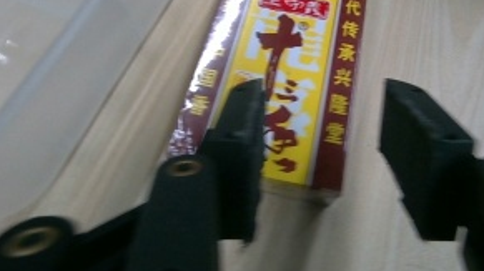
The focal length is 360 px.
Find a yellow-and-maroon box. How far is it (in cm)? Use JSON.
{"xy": [283, 40], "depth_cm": 14.6}
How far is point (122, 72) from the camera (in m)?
0.151
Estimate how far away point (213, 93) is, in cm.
13.1
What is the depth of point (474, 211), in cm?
6.8
